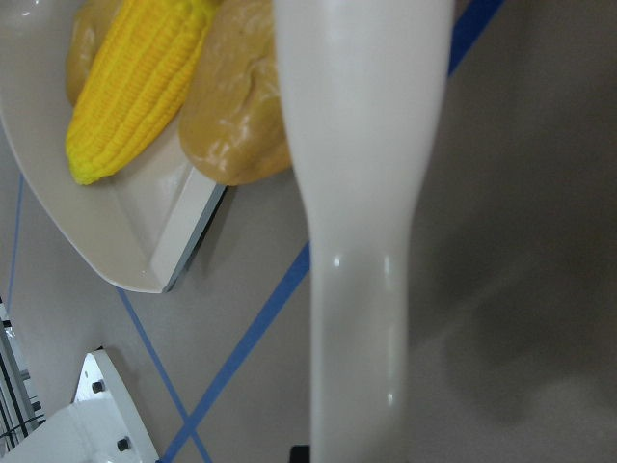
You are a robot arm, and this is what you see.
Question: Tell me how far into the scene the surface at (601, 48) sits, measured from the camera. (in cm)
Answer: approximately 12.4 centimetres

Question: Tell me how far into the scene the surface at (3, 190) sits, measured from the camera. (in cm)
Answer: approximately 63.9 centimetres

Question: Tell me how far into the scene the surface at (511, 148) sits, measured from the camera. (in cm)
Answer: approximately 14.5 centimetres

